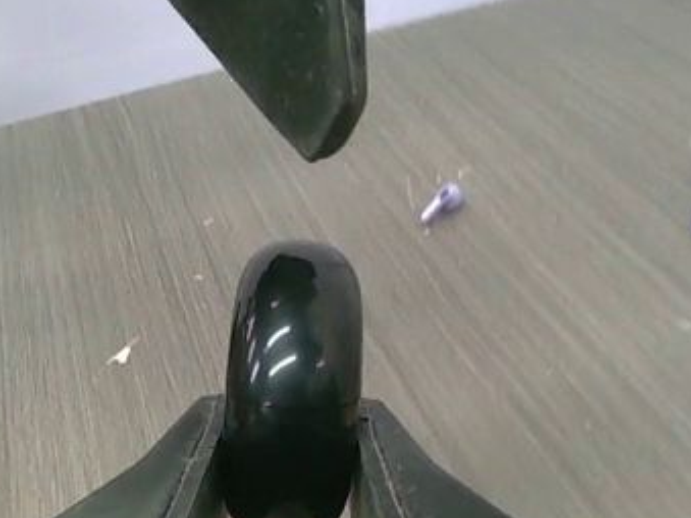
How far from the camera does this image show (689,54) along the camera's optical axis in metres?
0.616

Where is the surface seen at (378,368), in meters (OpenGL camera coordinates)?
(0.016, -0.054, -0.390)

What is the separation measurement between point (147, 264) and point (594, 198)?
26.8 centimetres

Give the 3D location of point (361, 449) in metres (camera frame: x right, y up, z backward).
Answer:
(0.002, -0.028, -0.115)

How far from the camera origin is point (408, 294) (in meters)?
0.432

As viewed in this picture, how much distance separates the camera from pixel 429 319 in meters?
0.415

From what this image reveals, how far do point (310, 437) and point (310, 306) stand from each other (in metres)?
0.020

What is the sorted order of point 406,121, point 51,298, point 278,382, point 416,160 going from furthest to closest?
point 406,121, point 416,160, point 51,298, point 278,382

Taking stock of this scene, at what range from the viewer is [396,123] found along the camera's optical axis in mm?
578

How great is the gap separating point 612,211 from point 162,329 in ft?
0.869

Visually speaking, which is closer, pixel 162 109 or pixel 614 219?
pixel 614 219

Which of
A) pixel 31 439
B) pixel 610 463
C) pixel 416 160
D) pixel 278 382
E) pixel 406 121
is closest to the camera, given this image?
pixel 278 382

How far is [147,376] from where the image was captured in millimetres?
400

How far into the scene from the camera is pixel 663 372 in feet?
1.219

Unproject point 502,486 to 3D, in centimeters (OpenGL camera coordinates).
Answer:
(6.5, -9.5, -33.0)

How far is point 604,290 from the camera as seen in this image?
420mm

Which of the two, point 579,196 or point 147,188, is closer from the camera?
point 579,196

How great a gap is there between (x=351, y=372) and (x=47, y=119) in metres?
0.593

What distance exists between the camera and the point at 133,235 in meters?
0.500

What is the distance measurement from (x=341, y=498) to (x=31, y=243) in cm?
44.0

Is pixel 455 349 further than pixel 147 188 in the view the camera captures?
No

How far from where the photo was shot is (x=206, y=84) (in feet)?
2.183

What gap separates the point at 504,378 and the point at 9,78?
0.517m
